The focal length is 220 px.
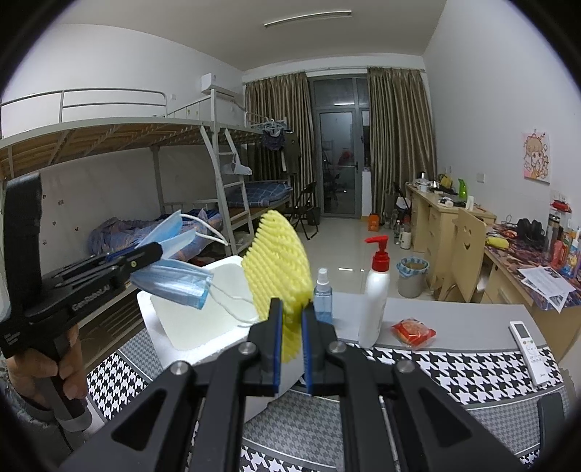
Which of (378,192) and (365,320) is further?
(378,192)

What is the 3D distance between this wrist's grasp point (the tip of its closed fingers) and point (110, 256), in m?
0.172

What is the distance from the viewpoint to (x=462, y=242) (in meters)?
0.949

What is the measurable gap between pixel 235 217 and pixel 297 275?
6.478 ft

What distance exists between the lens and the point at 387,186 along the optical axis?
3.326 m

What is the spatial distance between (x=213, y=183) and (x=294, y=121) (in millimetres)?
1758

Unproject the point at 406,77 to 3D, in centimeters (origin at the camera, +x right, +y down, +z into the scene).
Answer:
(192.0, -283.8, 251.5)

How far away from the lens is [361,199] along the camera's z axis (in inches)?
145.14

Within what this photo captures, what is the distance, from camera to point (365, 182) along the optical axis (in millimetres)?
3552

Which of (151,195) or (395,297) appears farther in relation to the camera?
(151,195)

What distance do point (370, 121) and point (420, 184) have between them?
4.970ft

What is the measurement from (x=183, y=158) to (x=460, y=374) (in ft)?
10.705

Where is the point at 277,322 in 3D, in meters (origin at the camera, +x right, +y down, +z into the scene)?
(-0.006, 0.035, 0.099)

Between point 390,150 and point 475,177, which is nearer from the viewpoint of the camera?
point 475,177

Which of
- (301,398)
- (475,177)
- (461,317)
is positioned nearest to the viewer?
(301,398)

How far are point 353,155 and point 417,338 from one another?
148.10 inches

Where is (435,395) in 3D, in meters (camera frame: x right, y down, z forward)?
(0.045, 0.046, 0.047)

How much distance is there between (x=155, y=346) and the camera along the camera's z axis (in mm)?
171

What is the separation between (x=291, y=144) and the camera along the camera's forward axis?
3.369 metres

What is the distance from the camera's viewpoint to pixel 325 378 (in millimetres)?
67

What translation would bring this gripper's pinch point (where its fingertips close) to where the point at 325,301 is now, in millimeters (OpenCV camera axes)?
(61, 60, 261)

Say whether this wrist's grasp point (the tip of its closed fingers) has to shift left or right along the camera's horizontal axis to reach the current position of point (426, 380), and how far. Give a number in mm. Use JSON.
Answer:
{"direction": "right", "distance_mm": 43}

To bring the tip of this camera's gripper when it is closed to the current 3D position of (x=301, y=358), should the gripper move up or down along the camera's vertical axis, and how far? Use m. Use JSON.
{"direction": "down", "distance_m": 0.115}

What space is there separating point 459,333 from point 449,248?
4.754 ft

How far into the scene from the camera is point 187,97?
7.799 feet

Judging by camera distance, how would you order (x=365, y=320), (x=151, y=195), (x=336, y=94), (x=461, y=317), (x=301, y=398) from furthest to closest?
(x=336, y=94) → (x=151, y=195) → (x=461, y=317) → (x=365, y=320) → (x=301, y=398)

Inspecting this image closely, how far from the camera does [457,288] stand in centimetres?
109.6
